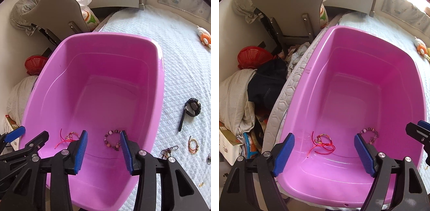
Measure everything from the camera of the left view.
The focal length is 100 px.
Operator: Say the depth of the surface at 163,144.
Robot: 26.5 cm.
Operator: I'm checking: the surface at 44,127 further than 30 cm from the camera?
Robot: Nope.
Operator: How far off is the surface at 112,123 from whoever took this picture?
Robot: 31.5 cm.
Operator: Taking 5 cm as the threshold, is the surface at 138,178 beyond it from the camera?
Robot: Yep.
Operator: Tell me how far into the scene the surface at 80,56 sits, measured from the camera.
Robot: 27.4 cm.
